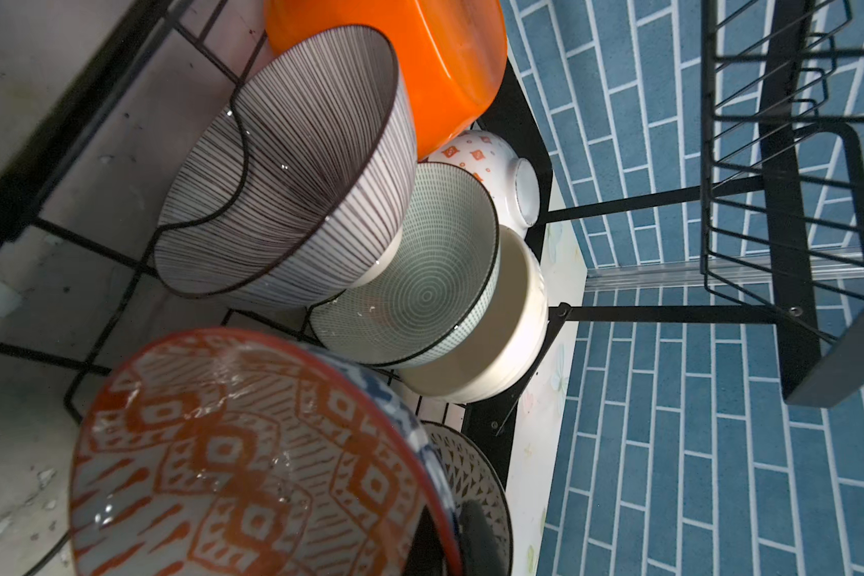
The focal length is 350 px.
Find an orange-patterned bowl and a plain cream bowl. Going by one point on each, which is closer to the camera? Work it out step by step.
Orange-patterned bowl: pixel (253, 485), depth ≈ 13.0 cm
Plain cream bowl: pixel (475, 372), depth ≈ 18.8 cm
Compare the depths: 13.0 < 18.8
Closer: orange-patterned bowl
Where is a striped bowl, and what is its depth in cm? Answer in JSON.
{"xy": [325, 173], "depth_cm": 16.7}
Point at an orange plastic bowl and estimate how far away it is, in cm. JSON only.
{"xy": [448, 37], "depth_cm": 15.5}
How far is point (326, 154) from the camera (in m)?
0.163
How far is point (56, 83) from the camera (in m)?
0.130
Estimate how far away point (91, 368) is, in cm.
13.6
